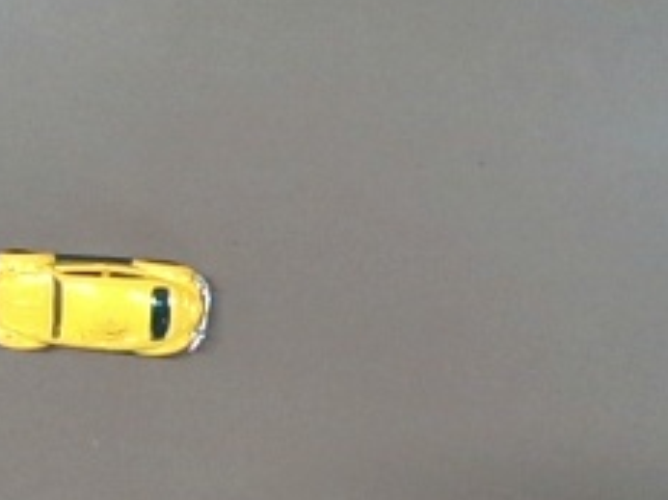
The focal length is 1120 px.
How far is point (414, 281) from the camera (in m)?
0.57
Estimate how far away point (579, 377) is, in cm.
57.7
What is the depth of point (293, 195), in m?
0.56
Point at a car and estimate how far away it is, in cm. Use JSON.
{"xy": [99, 302], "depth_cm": 53.1}
